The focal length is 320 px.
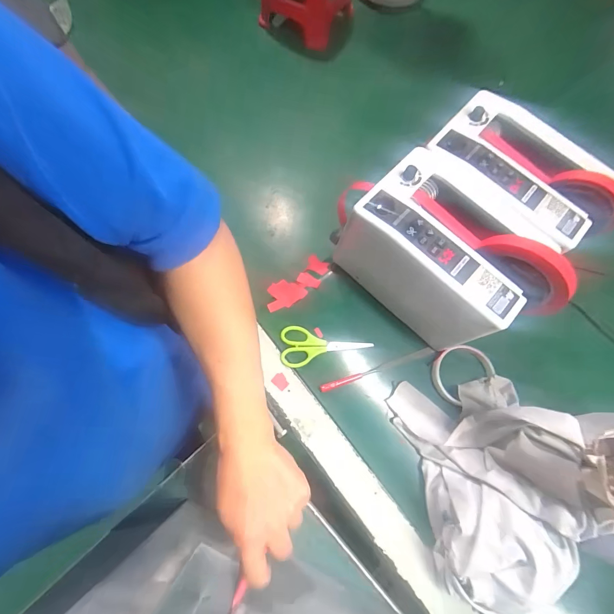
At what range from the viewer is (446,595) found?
14.58 inches

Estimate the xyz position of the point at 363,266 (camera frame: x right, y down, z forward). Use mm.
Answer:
(80, -57, 458)

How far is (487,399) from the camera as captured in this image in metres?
0.424

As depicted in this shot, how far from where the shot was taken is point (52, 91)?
155 millimetres

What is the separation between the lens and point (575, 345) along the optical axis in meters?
0.477

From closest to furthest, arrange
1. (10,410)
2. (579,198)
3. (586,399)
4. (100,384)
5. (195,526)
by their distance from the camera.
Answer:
(10,410) < (100,384) < (195,526) < (579,198) < (586,399)

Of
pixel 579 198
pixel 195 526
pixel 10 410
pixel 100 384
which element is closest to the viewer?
pixel 10 410

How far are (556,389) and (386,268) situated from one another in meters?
0.323

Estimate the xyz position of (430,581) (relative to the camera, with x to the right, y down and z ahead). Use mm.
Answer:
(144, 320, 377)

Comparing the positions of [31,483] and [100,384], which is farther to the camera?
[100,384]

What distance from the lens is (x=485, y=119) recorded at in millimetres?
411

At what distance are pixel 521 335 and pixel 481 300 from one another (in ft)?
0.788

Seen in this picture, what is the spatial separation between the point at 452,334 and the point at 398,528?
0.247m

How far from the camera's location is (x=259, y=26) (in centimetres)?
169.0

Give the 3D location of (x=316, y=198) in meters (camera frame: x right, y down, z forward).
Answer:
(0.044, -0.502, 1.495)

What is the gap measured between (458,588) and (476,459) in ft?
0.442

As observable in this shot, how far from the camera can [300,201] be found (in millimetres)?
1498

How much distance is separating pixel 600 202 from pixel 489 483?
361 mm

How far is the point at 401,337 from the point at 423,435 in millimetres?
133

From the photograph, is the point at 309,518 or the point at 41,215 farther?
the point at 309,518

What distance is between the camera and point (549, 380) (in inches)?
19.18

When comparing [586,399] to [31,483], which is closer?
[31,483]

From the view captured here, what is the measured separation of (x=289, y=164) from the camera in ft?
5.096
